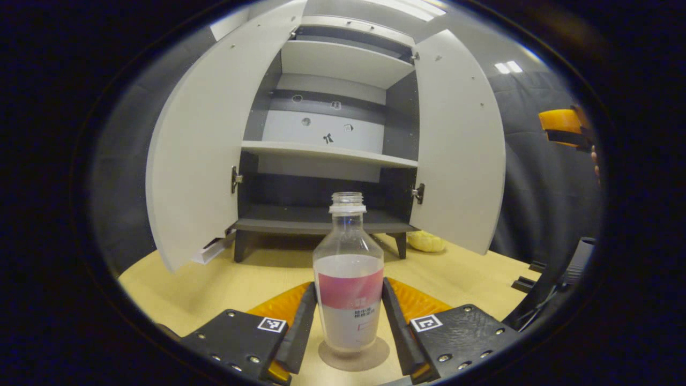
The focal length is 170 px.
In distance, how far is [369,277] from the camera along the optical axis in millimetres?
98

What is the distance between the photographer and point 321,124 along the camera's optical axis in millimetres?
327

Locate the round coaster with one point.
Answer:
(354, 355)

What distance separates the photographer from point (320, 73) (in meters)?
0.283

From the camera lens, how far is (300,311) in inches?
3.44

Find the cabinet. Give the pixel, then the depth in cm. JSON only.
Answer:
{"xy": [327, 150], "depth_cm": 21.3}

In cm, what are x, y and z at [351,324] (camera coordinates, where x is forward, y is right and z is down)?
(9.7, 0.7, 11.5)

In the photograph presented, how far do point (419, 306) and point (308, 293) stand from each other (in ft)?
0.273

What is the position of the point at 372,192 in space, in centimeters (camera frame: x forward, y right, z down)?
(37.9, 6.7, -0.6)

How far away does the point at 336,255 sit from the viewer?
10.2 centimetres

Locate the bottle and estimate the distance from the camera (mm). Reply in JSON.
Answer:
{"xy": [349, 284], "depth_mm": 94}

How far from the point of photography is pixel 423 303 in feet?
0.277

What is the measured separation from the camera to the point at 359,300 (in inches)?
3.74

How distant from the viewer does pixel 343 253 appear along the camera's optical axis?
102 mm

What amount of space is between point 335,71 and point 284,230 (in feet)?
1.193

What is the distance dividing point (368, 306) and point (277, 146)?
213 mm

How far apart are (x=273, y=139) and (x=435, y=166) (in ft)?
0.968

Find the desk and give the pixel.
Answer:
(214, 279)
